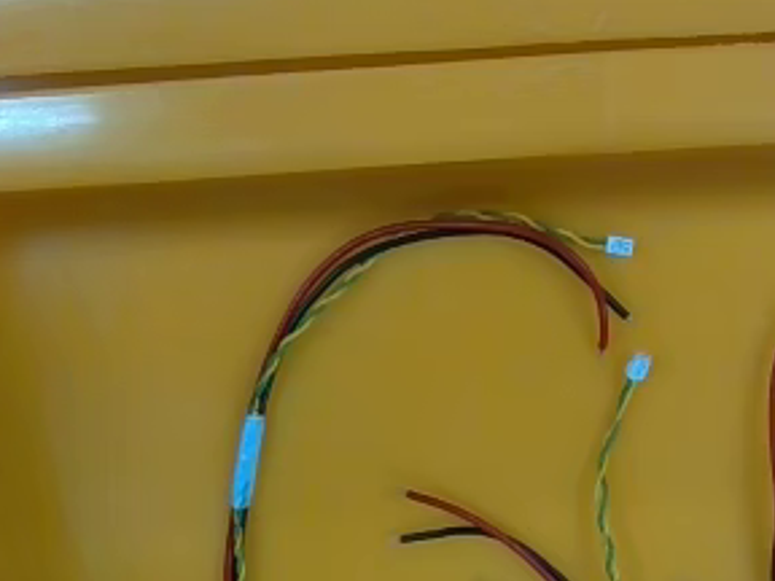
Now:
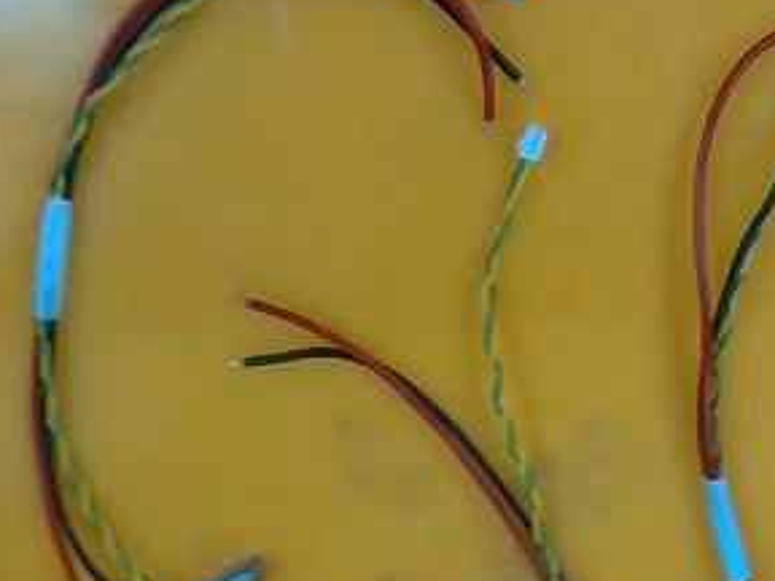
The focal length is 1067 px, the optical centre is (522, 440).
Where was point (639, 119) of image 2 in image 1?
[723, 346]
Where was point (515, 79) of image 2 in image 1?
[624, 317]
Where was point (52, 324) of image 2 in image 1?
[245, 512]
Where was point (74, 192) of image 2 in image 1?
[266, 411]
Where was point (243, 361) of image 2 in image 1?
[398, 538]
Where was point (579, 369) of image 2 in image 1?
[674, 541]
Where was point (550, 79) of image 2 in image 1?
[652, 316]
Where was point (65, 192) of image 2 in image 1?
[260, 411]
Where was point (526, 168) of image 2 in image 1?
[632, 385]
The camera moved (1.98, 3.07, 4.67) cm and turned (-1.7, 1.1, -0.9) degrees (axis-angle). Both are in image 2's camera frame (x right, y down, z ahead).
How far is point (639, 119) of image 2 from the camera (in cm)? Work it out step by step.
Same point in image 1: (723, 346)
Lens distortion: small
With the camera's turn undone = (723, 346) rotated by (1.7, -1.1, 0.9) degrees = (704, 317)
Parallax in y = 317 - 119 = 198 px
Pixels from centre = 317 - 440 = -123 px
Depth = (focal length × move down - pixels from centre × move ahead) / parallax = (1067 × 3.07 - (-123) × 4.67) / 198 = (3275.69 - (-574.41)) / 198 = 3850.1 / 198 = 19.4 cm
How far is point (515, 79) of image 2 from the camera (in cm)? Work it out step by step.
Same point in image 1: (624, 317)
Lens distortion: small
With the camera's turn undone = (624, 317) rotated by (1.7, -1.1, 0.9) degrees = (606, 286)
Parallax in y = 286 - 79 = 207 px
Pixels from centre = 286 - 440 = -154 px
Depth = (focal length × move down - pixels from centre × move ahead) / parallax = (1067 × 3.07 - (-154) × 4.67) / 207 = (3275.69 - (-719.18)) / 207 = 3994.87 / 207 = 19.3 cm
